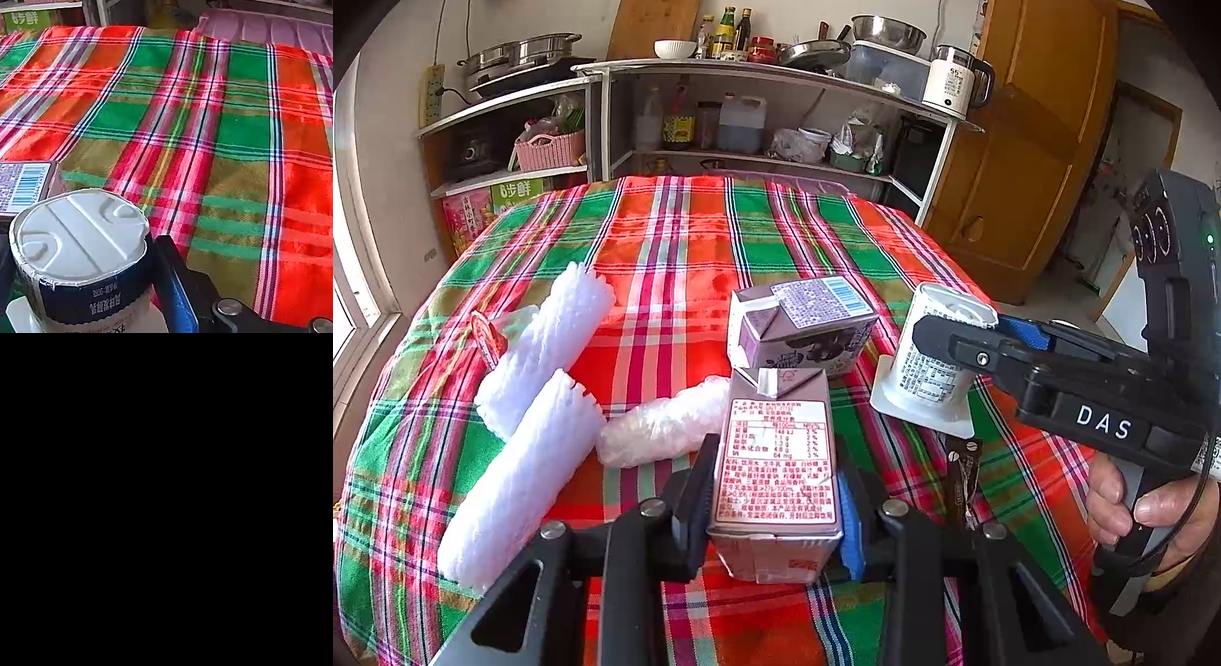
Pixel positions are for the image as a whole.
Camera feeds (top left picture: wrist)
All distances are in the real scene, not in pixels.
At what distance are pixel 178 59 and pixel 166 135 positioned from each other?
130 millimetres

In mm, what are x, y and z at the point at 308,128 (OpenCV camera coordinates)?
(122, -31, 265)

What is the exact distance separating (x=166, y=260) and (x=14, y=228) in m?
0.052

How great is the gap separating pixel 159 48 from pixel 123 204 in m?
0.289

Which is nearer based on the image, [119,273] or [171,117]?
[119,273]

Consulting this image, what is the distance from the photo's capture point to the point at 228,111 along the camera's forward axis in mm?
285

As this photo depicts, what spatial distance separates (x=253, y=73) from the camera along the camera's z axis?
33.1 centimetres

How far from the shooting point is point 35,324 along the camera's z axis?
116 mm

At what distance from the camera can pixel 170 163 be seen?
0.238 metres

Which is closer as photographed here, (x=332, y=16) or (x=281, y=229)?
(x=281, y=229)

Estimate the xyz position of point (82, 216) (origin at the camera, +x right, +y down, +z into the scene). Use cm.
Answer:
(-2.8, 1.7, 10.9)

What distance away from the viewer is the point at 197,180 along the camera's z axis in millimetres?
225

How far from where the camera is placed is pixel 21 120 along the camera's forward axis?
0.936 ft

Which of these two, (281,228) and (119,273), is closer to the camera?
(119,273)

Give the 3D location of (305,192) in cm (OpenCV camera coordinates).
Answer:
(9.7, 1.7, 21.4)

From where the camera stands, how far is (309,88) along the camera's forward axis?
308 millimetres

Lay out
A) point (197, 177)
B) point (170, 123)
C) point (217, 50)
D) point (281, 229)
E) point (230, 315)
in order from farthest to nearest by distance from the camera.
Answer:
point (217, 50), point (170, 123), point (197, 177), point (281, 229), point (230, 315)

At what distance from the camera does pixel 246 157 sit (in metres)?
0.242

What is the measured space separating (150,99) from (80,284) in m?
0.236

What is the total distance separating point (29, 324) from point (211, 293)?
88 millimetres

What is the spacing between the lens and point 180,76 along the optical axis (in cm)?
33.3

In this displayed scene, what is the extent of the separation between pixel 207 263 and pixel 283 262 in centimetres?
4.4

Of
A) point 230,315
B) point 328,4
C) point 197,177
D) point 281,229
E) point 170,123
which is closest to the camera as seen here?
point 230,315
